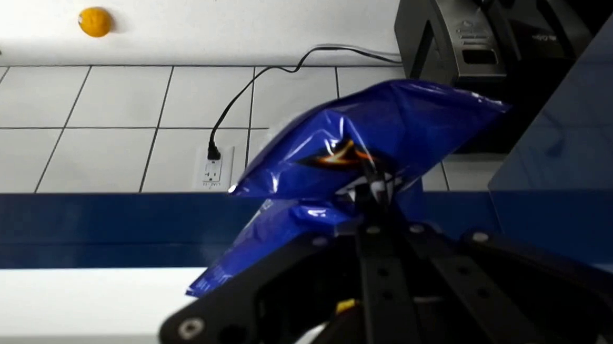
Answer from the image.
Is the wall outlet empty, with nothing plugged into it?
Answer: No, a black plug is in the outlet.
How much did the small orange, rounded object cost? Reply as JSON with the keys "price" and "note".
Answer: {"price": null, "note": "The price can't be told from the photo."}
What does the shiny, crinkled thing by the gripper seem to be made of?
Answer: It seems to be made of thin, glossy plastic film.
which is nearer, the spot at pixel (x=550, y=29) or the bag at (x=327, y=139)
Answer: bag at (x=327, y=139)
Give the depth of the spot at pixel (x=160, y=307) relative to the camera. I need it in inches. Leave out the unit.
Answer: 16.0
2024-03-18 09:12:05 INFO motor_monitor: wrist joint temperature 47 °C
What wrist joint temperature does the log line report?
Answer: The log line reports a wrist joint temperature of 47 °C.
